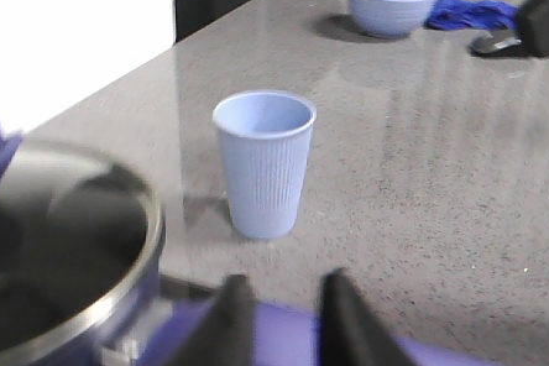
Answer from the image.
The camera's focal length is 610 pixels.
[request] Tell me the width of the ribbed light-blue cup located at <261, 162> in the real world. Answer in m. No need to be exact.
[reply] around 0.07 metres
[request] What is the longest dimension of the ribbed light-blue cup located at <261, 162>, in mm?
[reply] around 127 millimetres
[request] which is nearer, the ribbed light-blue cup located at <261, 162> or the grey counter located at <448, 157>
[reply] the ribbed light-blue cup
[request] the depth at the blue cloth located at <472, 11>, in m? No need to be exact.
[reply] around 1.08 metres
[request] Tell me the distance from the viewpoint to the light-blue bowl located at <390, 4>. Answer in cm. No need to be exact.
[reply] around 93 centimetres
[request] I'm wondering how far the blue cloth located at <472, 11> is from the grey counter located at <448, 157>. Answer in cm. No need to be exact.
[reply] around 51 centimetres
